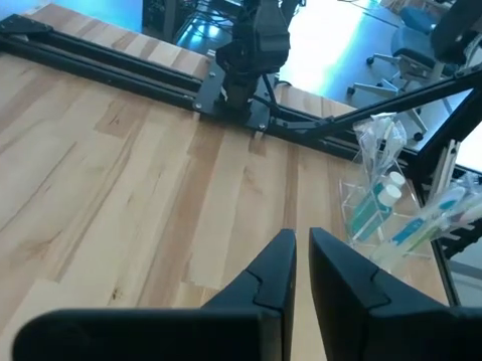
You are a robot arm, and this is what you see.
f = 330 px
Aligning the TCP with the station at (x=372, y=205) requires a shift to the right.
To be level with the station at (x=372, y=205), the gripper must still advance 307 millimetres.
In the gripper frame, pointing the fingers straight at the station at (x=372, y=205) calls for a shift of 121 millimetres to the right and 122 millimetres down.
